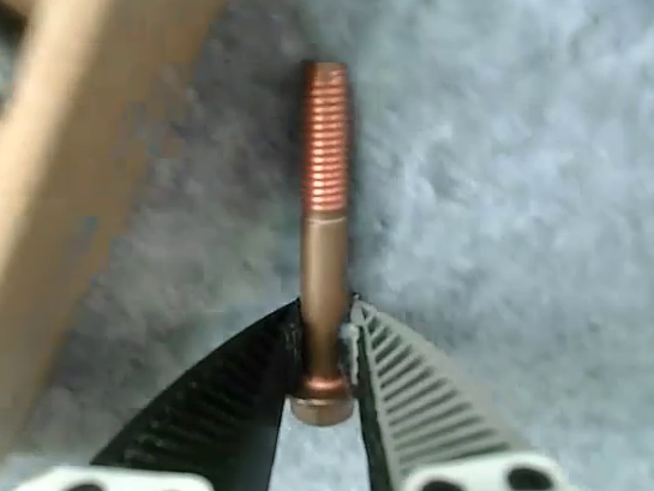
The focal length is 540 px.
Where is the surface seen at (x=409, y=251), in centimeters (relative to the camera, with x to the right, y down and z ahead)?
(1.8, 0.1, 11.6)

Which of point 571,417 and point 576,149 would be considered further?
point 571,417

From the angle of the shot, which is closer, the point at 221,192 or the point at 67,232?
the point at 67,232

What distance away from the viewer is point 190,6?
77 mm

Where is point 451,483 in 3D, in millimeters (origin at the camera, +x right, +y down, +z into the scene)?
(17, 32, 74)

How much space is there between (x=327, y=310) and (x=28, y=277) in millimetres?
56

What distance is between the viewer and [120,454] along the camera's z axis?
3.23 inches

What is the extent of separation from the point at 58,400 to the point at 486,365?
0.348 feet

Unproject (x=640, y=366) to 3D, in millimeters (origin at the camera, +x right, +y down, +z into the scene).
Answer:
(73, 28, 126)

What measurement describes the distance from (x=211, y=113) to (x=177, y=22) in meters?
0.031

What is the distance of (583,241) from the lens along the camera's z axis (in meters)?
0.113

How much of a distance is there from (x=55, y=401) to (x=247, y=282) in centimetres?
6.2

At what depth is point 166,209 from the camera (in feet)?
0.377

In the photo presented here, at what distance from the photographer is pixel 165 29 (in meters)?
0.072

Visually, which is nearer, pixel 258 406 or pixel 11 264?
pixel 11 264

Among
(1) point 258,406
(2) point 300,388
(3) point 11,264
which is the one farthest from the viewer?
(2) point 300,388

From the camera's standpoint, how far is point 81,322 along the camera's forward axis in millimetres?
128

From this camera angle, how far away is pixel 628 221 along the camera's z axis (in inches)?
4.34

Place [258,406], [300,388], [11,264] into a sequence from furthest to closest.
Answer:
[300,388], [258,406], [11,264]

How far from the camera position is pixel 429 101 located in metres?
0.102

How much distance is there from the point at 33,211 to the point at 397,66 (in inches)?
2.62

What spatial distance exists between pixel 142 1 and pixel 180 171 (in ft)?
0.177

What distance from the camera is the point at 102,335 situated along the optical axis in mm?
129
